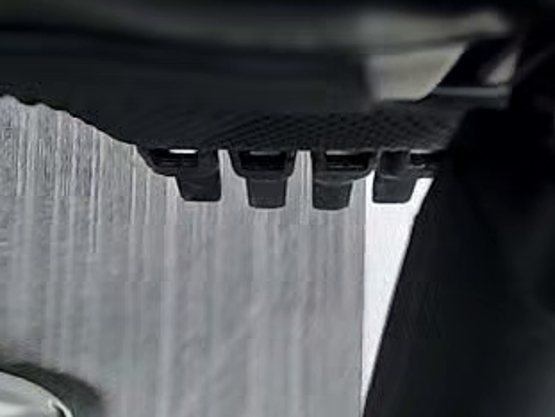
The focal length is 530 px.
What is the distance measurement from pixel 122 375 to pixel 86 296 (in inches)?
3.90

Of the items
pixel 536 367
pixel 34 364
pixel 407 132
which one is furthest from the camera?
pixel 34 364

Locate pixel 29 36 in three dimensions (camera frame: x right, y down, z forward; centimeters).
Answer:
(-2.5, -1.7, 5.9)

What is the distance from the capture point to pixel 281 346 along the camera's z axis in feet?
2.25

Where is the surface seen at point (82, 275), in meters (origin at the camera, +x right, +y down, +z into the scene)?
(-0.220, 0.077, 0.607)

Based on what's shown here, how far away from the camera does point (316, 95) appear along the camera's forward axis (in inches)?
2.48

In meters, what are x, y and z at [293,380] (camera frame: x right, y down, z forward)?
(0.022, 0.228, 0.683)

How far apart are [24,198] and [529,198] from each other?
0.63 m

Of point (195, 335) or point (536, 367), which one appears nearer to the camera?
point (536, 367)

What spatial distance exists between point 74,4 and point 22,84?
0.060 feet

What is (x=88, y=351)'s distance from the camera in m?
0.59

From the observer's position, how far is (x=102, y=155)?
0.64 meters

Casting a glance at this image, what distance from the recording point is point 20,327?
57.1cm

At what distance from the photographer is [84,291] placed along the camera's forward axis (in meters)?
0.60

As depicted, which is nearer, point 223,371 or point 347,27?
point 347,27

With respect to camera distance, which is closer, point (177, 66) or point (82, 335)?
point (177, 66)

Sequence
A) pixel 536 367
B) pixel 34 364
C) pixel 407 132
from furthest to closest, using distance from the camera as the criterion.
pixel 34 364
pixel 407 132
pixel 536 367

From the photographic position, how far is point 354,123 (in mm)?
71

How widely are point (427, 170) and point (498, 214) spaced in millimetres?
59

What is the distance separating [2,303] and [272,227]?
328mm

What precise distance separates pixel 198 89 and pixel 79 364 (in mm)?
594

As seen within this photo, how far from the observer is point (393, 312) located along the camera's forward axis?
0.214 ft

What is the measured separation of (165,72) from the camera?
0.201ft
